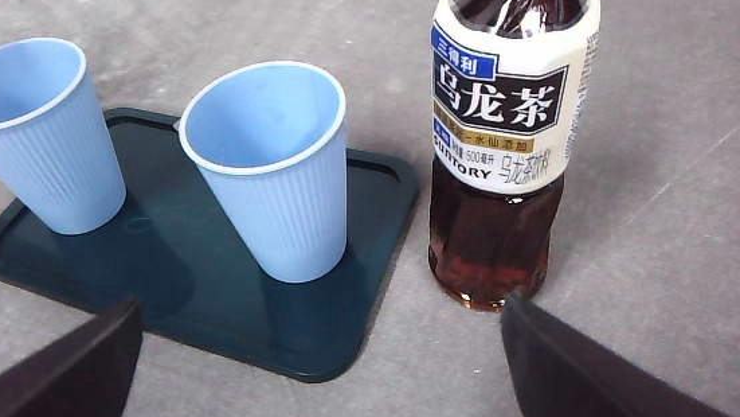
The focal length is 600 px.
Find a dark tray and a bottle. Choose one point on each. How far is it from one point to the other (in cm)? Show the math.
Dark tray: at (171, 252), depth ≈ 37.4 cm
Bottle: at (515, 34), depth ≈ 20.5 cm
Offset in the image plane ≈ 18.5 cm
Depth offset = 37.4 − 20.5 = 16.9 cm
Straight-line distance = √(offset in the image plane² + depth offset²) = √(18.5² + 16.9²) = 25.1 cm
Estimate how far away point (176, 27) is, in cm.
55.4
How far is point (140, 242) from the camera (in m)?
0.382
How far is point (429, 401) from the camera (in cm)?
29.5
